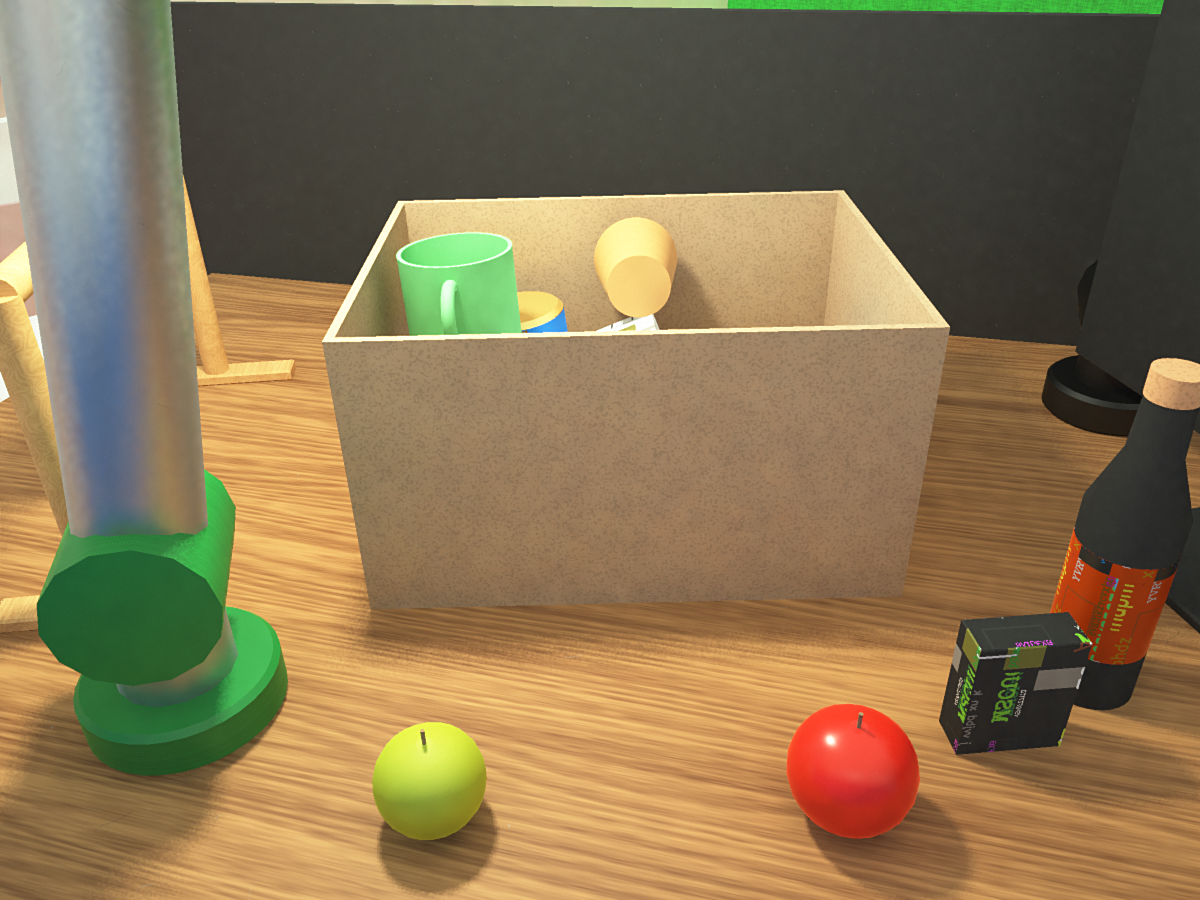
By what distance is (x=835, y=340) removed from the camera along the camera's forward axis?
630 millimetres

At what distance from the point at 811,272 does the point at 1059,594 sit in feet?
1.301

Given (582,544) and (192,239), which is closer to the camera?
(582,544)

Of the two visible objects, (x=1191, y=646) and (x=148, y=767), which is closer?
(x=148, y=767)

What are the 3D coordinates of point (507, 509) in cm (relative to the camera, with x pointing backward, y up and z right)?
(-69.4, -4.2, -6.5)

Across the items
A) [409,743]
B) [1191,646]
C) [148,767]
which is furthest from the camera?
[1191,646]

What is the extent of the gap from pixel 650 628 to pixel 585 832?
18.0 centimetres

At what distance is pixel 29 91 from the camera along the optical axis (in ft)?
1.421

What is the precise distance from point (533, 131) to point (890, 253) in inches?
21.33

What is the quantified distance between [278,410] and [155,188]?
1.834 ft

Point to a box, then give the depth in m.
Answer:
(1013, 682), 0.579 m

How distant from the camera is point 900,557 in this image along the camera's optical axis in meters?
0.720

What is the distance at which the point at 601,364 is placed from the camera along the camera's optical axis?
0.636 metres

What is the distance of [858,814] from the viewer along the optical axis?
525 mm

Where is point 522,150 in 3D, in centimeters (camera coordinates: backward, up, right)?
(-115.3, 35.2, -9.1)

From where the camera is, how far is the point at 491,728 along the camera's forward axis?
63.5cm

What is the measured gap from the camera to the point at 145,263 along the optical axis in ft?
1.578

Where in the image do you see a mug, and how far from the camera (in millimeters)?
(459, 287), 730 millimeters

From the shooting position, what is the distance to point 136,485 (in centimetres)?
53.2
